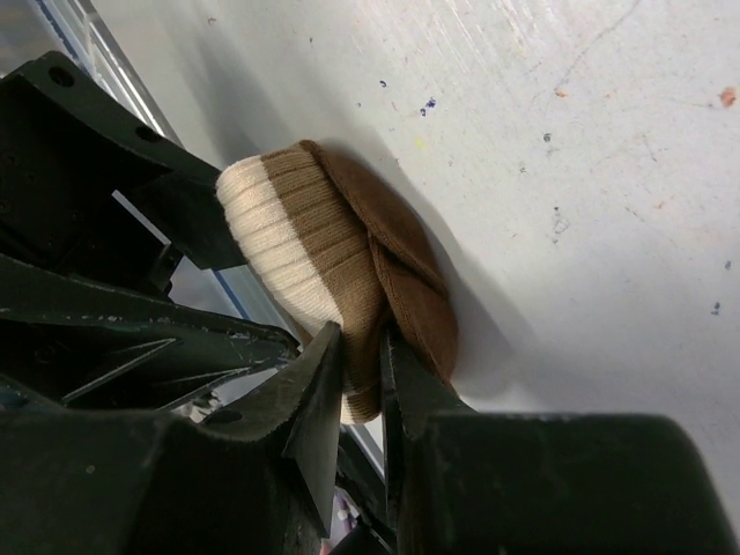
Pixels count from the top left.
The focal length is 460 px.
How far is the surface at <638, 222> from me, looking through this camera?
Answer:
Around 9.0 cm.
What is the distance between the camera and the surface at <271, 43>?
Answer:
I'd estimate 15.0 cm.
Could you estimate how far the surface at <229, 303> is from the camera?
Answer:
34.5 cm from the camera.
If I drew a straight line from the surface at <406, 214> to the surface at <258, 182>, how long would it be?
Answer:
About 4.5 cm apart.
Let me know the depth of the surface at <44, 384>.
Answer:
About 14.4 cm.
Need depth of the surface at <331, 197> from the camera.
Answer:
It's 14.1 cm away.
